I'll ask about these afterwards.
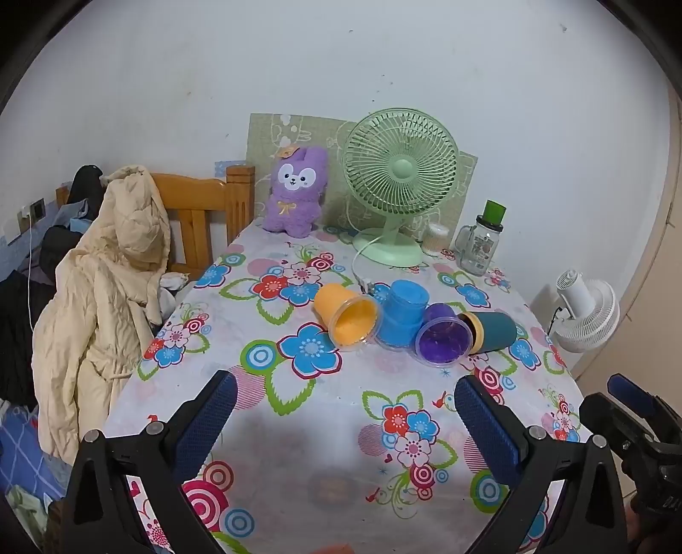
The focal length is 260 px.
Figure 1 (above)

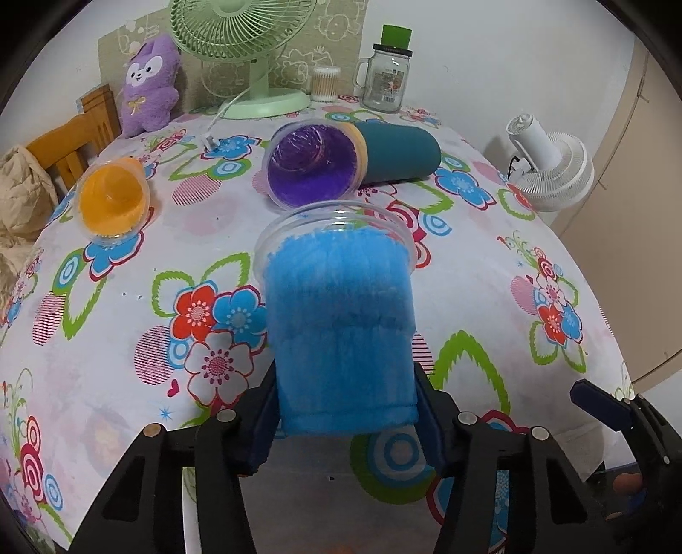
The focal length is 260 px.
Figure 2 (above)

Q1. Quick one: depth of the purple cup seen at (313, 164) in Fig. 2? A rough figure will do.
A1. Along the camera's viewing axis, the purple cup seen at (313, 164) in Fig. 2 is 22 centimeters out.

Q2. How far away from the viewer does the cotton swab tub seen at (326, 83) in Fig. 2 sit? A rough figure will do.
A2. The estimated depth of the cotton swab tub seen at (326, 83) in Fig. 2 from the camera is 38 centimeters.

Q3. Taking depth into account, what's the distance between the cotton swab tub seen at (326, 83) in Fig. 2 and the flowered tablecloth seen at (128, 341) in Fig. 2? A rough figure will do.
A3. The actual distance between the cotton swab tub seen at (326, 83) in Fig. 2 and the flowered tablecloth seen at (128, 341) in Fig. 2 is close to 53 centimeters.

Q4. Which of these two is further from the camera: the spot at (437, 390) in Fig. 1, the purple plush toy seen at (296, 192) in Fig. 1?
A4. In terms of distance to the camera, between the spot at (437, 390) in Fig. 1 and the purple plush toy seen at (296, 192) in Fig. 1 the larger belongs to the purple plush toy seen at (296, 192) in Fig. 1.

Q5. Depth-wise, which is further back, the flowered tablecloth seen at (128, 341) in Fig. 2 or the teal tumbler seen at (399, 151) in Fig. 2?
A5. Between the flowered tablecloth seen at (128, 341) in Fig. 2 and the teal tumbler seen at (399, 151) in Fig. 2, the greater distance from the camera belongs to the teal tumbler.

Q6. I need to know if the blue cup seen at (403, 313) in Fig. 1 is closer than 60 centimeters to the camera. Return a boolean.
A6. true

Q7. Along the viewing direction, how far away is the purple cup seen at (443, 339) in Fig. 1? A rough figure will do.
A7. Along the camera's viewing axis, the purple cup seen at (443, 339) in Fig. 1 is 35 centimeters out.

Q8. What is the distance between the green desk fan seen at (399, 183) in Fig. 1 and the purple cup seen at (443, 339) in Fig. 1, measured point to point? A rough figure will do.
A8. The estimated distance from the purple cup seen at (443, 339) in Fig. 1 to the green desk fan seen at (399, 183) in Fig. 1 is 27 centimeters.

